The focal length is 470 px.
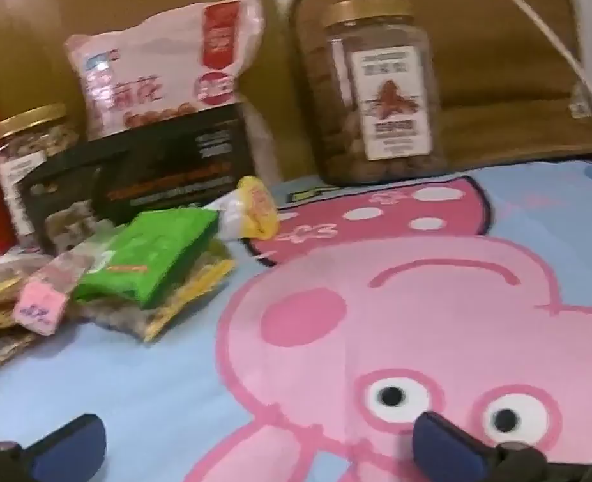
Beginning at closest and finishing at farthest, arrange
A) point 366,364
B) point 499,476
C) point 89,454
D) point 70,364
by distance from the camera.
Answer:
point 499,476, point 89,454, point 366,364, point 70,364

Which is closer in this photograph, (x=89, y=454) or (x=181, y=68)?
(x=89, y=454)

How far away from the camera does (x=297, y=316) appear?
0.224 meters

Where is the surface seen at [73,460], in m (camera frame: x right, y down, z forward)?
(-0.056, 0.054, 0.101)

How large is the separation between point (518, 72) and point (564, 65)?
7.2 cm

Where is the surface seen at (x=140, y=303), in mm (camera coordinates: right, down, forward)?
(-73, 29, 216)

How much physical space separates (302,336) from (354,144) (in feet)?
0.774

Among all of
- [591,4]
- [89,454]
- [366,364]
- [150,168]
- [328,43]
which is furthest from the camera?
[591,4]

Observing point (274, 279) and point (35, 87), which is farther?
point (35, 87)

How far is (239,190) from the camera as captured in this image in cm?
32.1

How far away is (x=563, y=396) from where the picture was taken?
0.144 m

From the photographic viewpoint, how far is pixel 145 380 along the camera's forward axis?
0.197m

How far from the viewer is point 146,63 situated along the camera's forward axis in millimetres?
474

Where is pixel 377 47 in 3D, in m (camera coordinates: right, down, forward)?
(0.068, -0.161, 0.370)

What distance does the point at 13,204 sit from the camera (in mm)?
461

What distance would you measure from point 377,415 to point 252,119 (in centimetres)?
38.6

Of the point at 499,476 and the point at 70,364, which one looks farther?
the point at 70,364

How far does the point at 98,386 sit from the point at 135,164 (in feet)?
0.579

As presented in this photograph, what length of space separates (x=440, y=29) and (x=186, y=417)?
0.483 meters

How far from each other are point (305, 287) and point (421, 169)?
0.199 m

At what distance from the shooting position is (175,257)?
0.232 metres

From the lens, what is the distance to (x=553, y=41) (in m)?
0.478

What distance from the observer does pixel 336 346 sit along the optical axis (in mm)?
198
